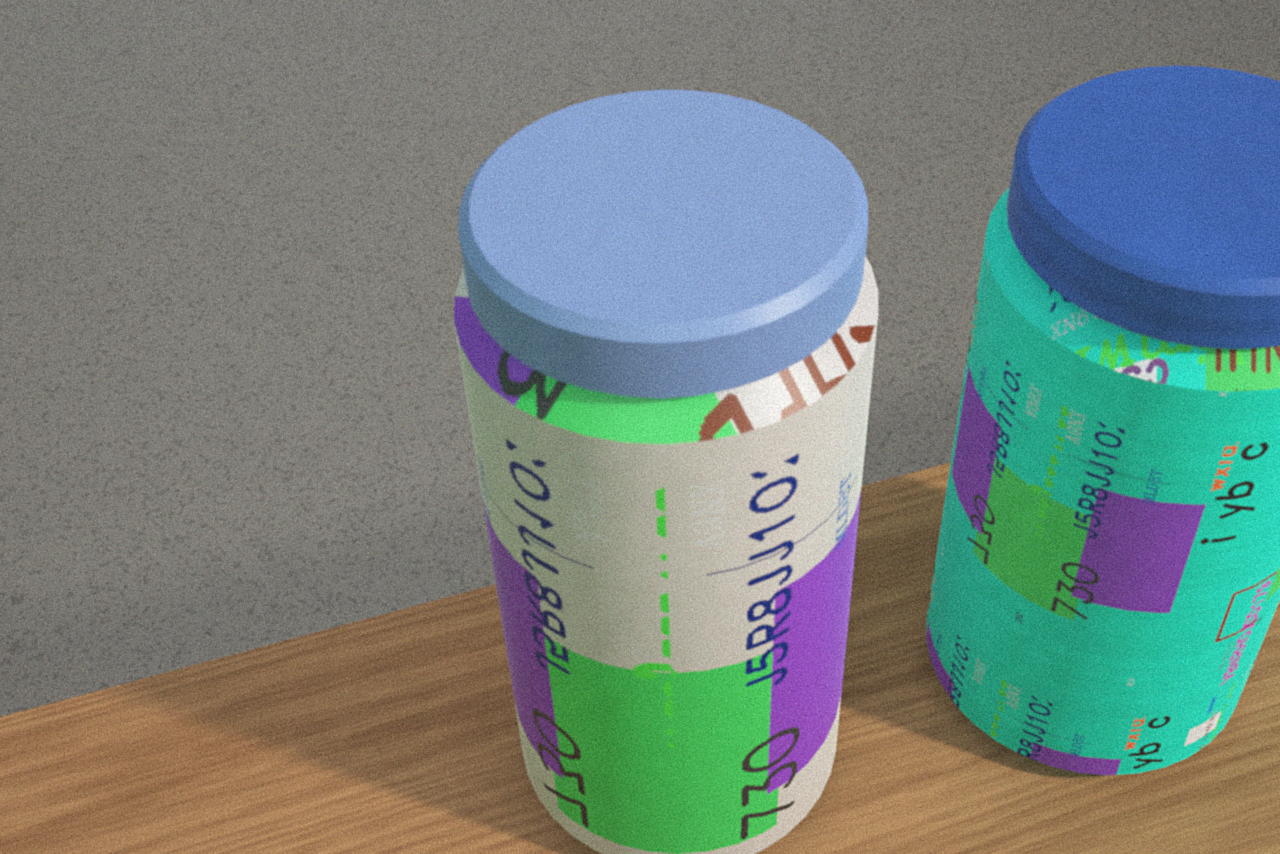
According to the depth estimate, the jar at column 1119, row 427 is 27 centimeters from the camera.
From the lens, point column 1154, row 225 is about 26 centimeters away.
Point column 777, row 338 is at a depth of 23 centimeters.
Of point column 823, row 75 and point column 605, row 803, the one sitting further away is point column 823, row 75.
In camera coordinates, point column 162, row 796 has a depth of 35 centimeters.
